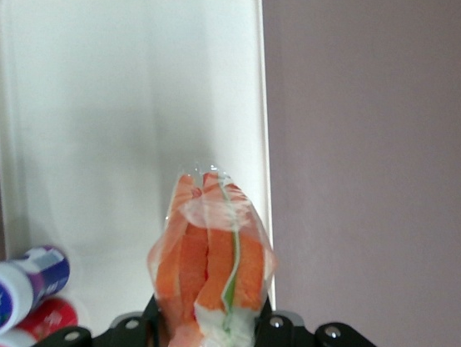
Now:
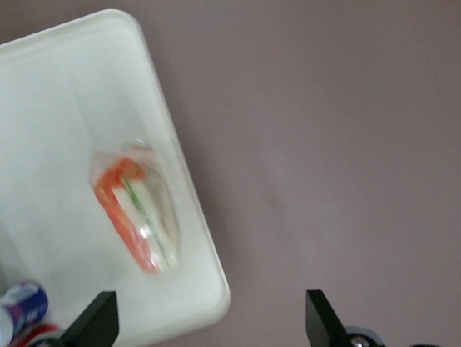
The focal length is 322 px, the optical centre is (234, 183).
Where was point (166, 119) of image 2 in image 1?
[257, 109]
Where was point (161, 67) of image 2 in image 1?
[268, 48]
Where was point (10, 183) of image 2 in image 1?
[62, 130]
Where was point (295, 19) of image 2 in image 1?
[437, 36]
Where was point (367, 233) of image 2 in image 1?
[441, 299]
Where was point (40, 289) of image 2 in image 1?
[65, 259]
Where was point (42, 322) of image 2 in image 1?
[57, 296]
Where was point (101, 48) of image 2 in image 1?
[207, 6]
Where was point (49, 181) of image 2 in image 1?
[106, 141]
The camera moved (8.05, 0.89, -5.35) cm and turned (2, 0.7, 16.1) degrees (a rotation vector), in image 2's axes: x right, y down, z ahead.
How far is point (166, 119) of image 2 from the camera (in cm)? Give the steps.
In image 1: (257, 109)
Lens distortion: small
Without the rotation = (257, 109) rotated by (-2, -0.7, -16.1) degrees = (233, 118)
Shift in x = 233 - 166 = 67 px
Pixels from centre = 233 - 234 = -1 px
Depth = (focal length * move right - pixels from centre * move ahead) / shift = (322 * 8.05 - (-1) * (-5.35)) / 67 = (2592.1 - 5.35) / 67 = 2586.75 / 67 = 38.6 cm
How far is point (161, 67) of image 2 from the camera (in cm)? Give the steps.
In image 1: (268, 48)
Lens distortion: small
Without the rotation = (268, 48) rotated by (-2, -0.7, -16.1) degrees = (227, 57)
Shift in x = 227 - 161 = 66 px
Pixels from centre = 227 - 234 = -7 px
Depth = (focal length * move right - pixels from centre * move ahead) / shift = (322 * 8.05 - (-7) * (-5.35)) / 66 = (2592.1 - 37.45) / 66 = 2554.65 / 66 = 38.7 cm
